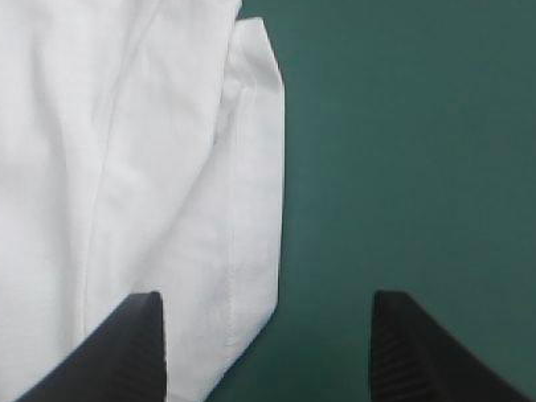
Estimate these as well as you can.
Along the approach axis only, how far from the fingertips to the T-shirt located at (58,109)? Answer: About 0.214 m along the axis.
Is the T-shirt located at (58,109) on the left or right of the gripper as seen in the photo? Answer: Left for the T-shirt located at (58,109).
